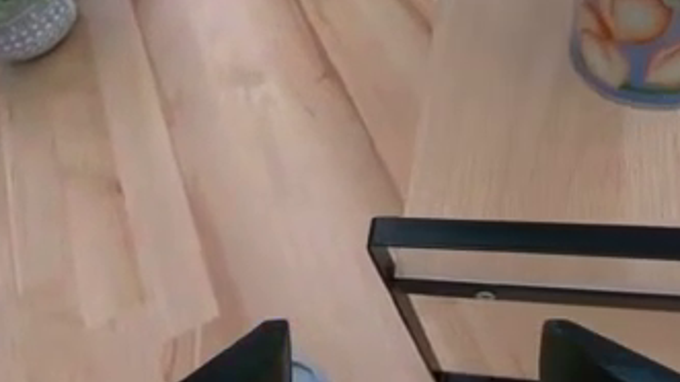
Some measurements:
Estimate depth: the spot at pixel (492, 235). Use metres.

approximately 0.210 m

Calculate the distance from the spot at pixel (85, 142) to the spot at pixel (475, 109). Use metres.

approximately 0.370 m

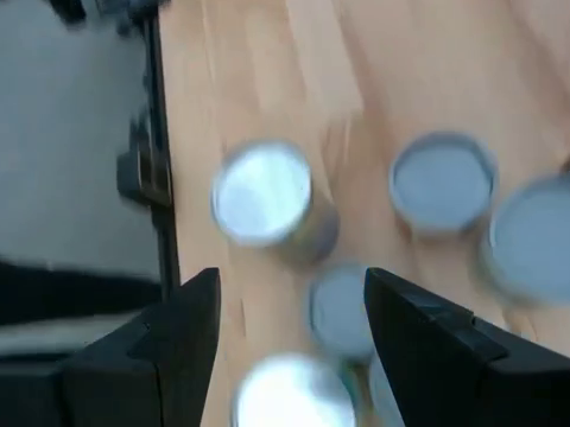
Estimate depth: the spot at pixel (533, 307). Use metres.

approximately 0.261 m

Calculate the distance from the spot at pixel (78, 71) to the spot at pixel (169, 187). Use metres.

approximately 1.583 m

